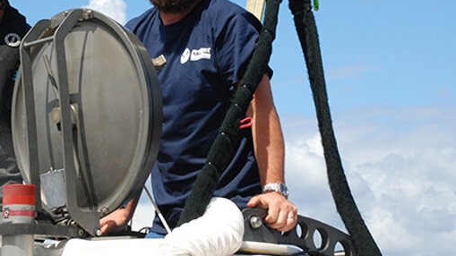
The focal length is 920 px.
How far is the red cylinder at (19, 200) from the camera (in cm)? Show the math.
Edges: (19, 183), (19, 222)
Physical size ≈ 13.7 cm
Size in pixels = 222 - 183 = 39 px
Depth = focal length * physical size / size in pixels = 920 * 13.7 / 39 = 323.2 cm
